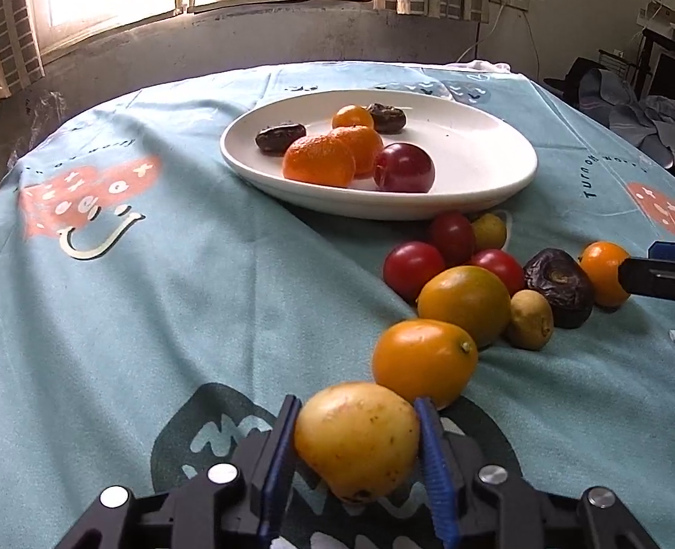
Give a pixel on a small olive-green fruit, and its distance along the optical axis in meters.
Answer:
[530, 320], 0.154 meters

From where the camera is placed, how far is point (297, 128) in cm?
30.0

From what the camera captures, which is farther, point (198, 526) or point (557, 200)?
point (557, 200)

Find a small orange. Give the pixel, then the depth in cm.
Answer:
(602, 271), 17.3 cm

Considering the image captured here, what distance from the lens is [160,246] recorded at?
21.7 cm

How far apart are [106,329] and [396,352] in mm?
149

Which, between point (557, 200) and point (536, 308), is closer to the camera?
point (536, 308)

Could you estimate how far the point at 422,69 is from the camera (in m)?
0.581

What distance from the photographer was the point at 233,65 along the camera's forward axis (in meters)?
0.951

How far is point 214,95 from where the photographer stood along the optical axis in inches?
19.42

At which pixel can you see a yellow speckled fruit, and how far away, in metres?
(356, 440), 0.092 metres

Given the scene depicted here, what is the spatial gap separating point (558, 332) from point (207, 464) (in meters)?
0.179

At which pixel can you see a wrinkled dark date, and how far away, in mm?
[561, 285], 171 mm

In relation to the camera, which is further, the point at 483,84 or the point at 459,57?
the point at 459,57

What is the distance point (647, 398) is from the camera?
0.130 metres

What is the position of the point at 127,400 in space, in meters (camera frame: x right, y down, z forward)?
(-0.095, 0.054, 0.139)

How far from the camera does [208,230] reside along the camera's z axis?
0.228 meters

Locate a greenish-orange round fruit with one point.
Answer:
(465, 303)

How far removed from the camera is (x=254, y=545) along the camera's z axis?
0.059 metres

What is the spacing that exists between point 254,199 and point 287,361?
115mm

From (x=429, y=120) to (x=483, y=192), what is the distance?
0.668 feet

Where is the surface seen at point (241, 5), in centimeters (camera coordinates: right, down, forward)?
(-28.2, -77.9, 83.6)

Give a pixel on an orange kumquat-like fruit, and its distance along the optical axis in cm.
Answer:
(424,361), 12.5 cm
